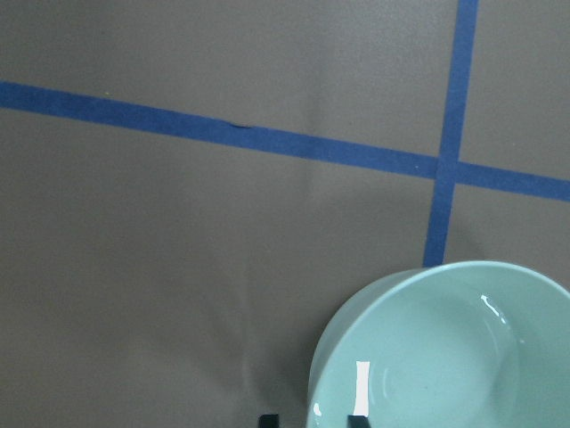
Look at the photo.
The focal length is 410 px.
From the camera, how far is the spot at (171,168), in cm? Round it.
Somewhere near 17 cm.
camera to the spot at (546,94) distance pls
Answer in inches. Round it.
Close to 8 in.
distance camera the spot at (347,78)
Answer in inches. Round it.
It's about 7 in away.
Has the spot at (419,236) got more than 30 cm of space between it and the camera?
no
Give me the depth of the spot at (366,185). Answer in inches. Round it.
The spot at (366,185) sits about 7 in away.
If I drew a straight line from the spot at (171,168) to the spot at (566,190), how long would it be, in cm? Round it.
It comes to 18 cm.
